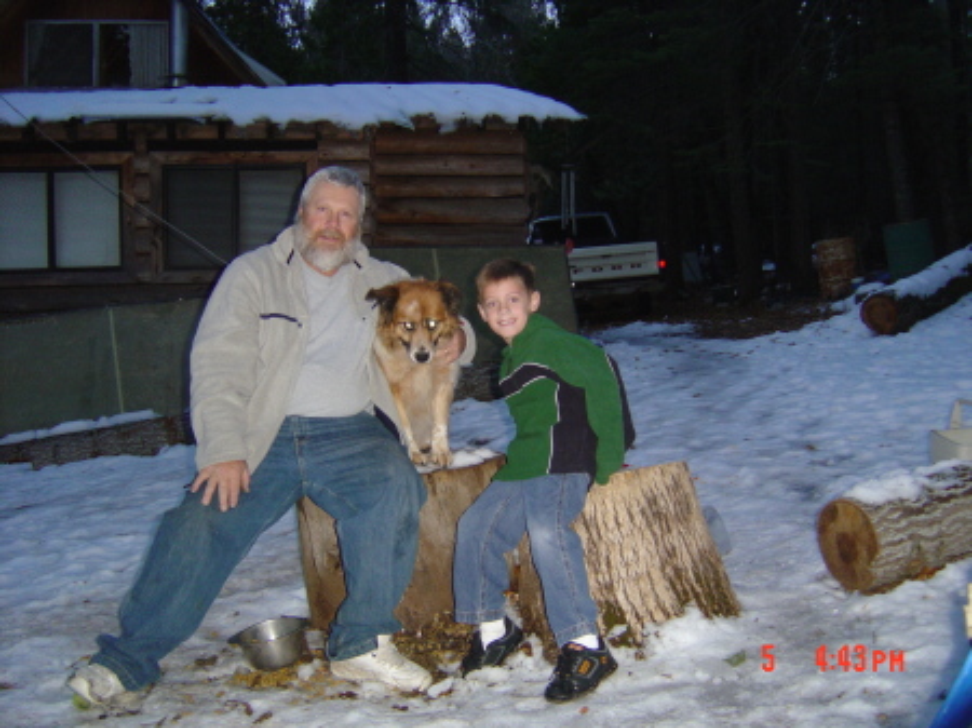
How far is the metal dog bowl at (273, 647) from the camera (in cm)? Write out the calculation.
Opposite edges: (229, 643), (307, 621)
Physical size: about 33.7 cm
Size in pixels = sqrt((307 - 229)^2 + (643 - 621)^2) = 81 px
Focal length: about 850 px
Distance from the camera = focal length * physical size / size in pixels = 850 * 33.7 / 81 = 353.6 cm
